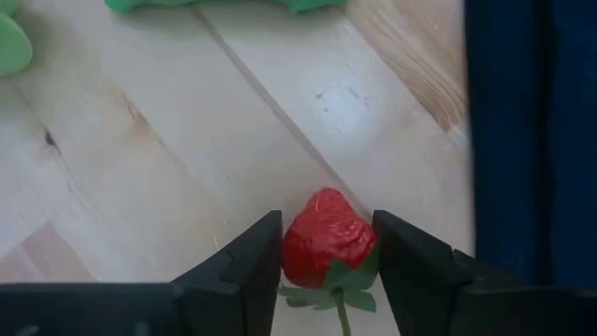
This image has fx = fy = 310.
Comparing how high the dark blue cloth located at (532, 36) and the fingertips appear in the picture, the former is higher.
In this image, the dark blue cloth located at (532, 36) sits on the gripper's right.
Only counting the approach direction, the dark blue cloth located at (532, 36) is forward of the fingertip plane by 3 centimetres.
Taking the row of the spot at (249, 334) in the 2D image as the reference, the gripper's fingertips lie above it.
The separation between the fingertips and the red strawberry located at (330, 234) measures 2 centimetres.
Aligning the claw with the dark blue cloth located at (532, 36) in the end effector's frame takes 8 centimetres to the right and 6 centimetres up.
